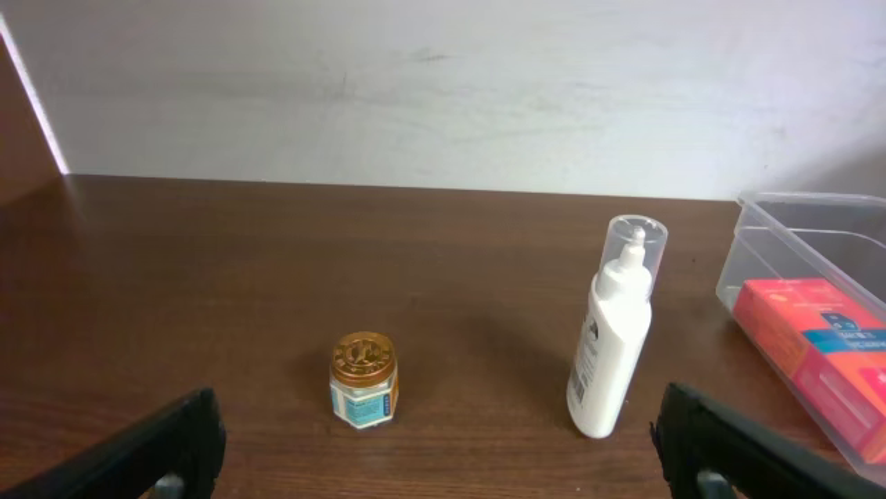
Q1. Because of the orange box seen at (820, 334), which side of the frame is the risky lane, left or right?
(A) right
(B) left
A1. A

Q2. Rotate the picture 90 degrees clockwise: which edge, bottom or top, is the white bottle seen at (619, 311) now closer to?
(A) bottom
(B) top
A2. A

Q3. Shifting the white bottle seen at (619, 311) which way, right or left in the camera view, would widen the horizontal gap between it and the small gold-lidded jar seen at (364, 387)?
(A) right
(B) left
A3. A

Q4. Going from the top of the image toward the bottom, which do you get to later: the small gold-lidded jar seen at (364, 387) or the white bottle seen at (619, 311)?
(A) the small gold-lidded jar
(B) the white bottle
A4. A

